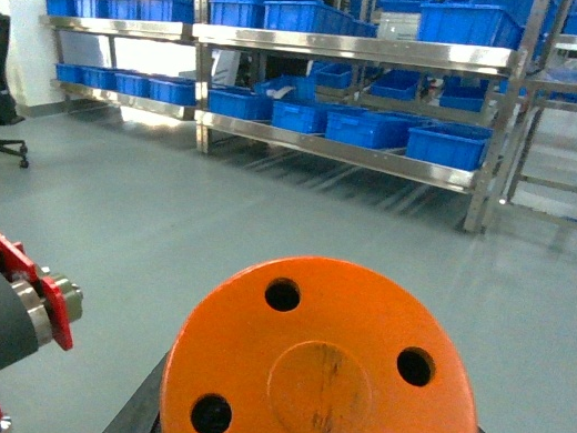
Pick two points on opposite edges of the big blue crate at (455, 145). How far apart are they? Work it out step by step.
Actual size: about 35.8 cm
Edges: (410, 138), (485, 150)
Size in pixels = sqrt((485 - 410)^2 + (150 - 138)^2) = 76 px
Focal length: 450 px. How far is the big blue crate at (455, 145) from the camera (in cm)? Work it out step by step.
Distance = focal length * actual size / size in pixels = 450 * 35.8 / 76 = 212.0 cm
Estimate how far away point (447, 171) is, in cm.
222.7
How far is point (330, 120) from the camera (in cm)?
261.0
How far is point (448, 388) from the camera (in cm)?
6.6
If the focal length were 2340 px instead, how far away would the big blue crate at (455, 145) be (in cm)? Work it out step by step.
Distance = focal length * actual size / size in pixels = 2340 * 35.8 / 76 = 1102.3 cm
